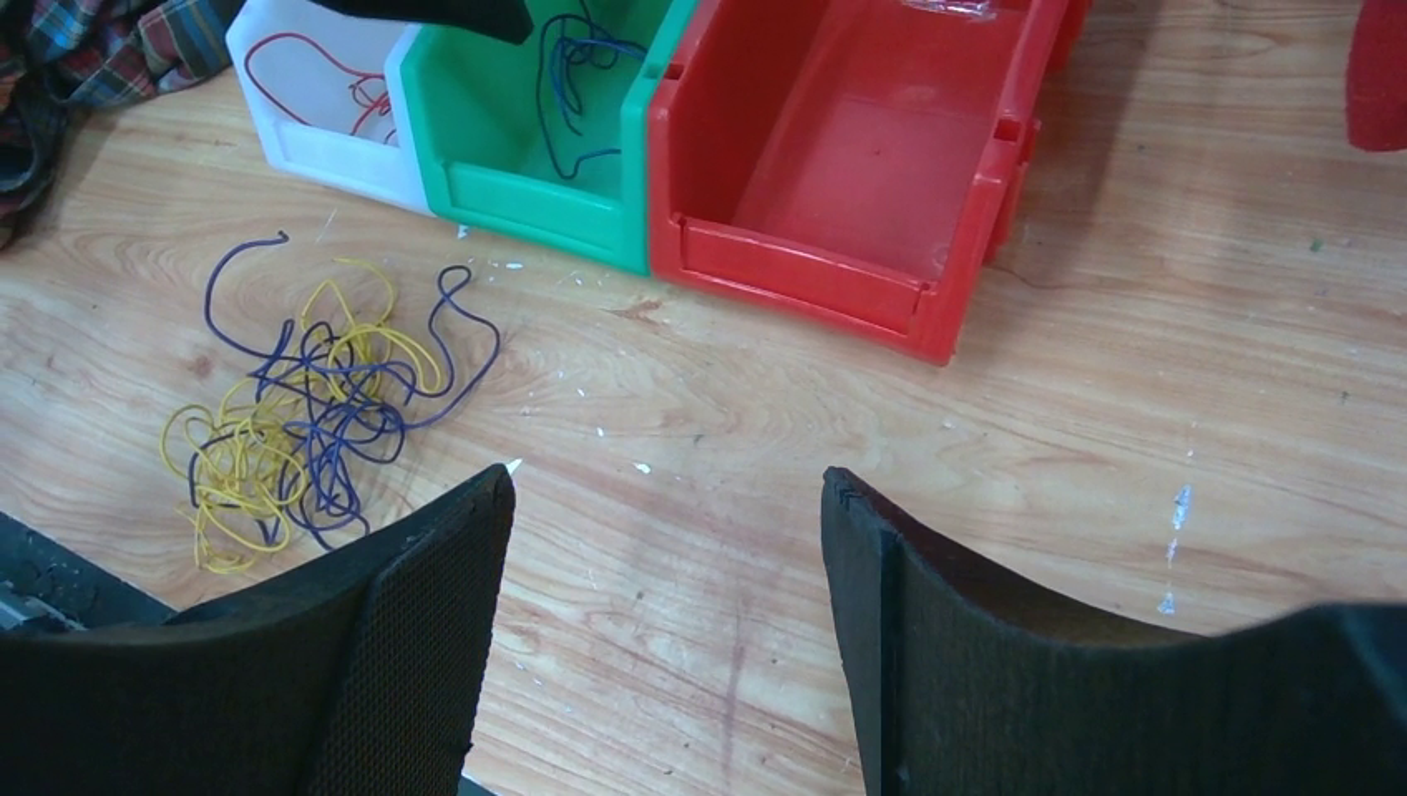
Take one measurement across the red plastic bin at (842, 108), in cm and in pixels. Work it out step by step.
Real size ≈ 12.6 cm
Edges: (666, 75), (1021, 184)
Size in pixels = √((1021 − 666)² + (184 − 75)²) = 371 px
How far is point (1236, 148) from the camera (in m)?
0.260
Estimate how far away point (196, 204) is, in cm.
43.7
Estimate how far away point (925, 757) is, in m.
0.083
